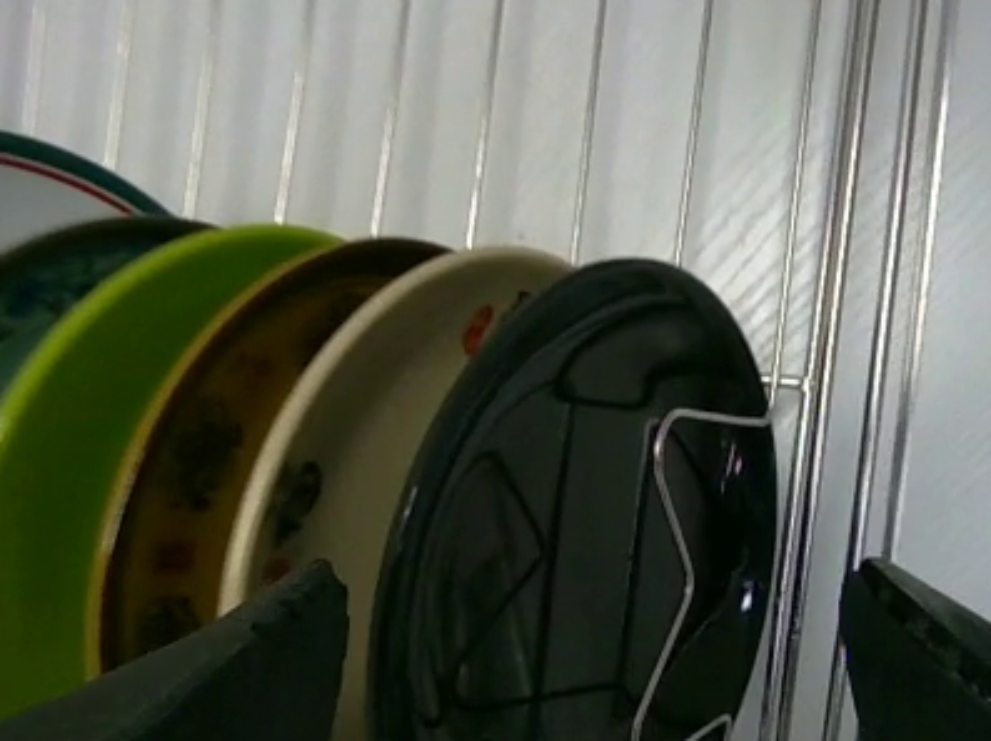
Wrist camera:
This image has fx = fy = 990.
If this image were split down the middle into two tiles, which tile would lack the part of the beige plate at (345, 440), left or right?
right
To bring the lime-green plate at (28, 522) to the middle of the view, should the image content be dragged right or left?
right
